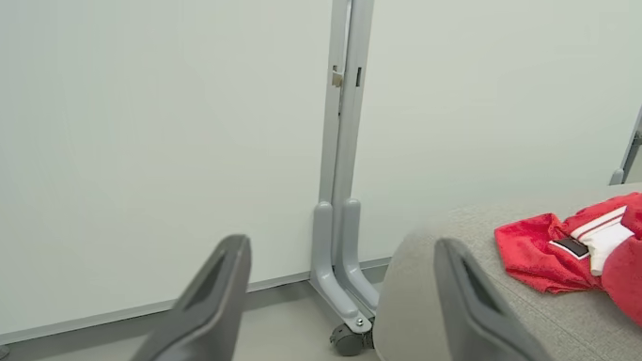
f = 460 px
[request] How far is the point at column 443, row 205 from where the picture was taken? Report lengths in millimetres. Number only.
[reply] 1071
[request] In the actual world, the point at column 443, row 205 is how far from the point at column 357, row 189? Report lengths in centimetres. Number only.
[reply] 24.4
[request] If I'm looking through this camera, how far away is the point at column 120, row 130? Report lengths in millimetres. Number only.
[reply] 704
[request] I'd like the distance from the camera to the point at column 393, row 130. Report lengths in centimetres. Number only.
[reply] 94.4
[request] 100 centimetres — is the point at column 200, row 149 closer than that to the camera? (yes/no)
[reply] Yes.
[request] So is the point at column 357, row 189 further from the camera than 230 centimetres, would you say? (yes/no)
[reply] No.
